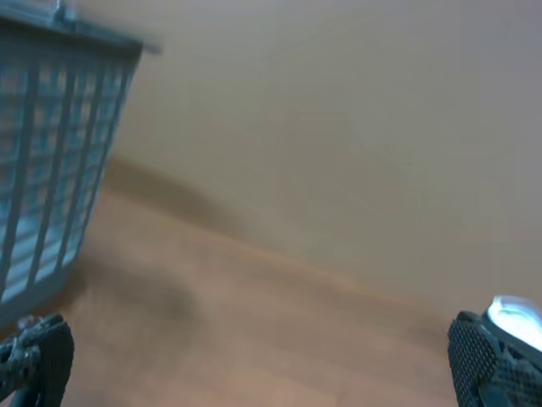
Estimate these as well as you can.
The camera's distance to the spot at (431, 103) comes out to 21.7 inches.
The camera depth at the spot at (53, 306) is 14.6 inches.
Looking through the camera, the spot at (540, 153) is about 21.7 inches away.
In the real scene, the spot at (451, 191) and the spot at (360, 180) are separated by 5.6 inches, point to point.
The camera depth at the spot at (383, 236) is 24.7 inches.
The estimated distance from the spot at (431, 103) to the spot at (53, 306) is 22.1 inches.
